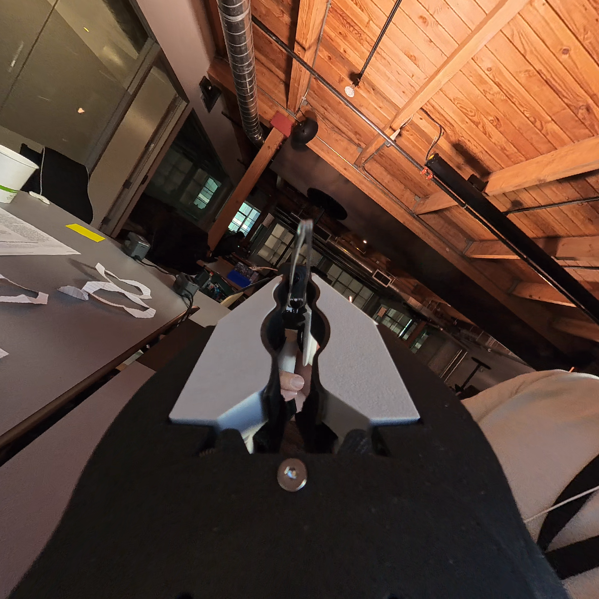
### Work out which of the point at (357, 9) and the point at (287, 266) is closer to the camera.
point at (287, 266)

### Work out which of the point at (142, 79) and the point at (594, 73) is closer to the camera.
point at (594, 73)

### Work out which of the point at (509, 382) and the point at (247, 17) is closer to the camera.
point at (509, 382)

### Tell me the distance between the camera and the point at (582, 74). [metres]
1.70

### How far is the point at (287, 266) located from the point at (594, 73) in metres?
2.79

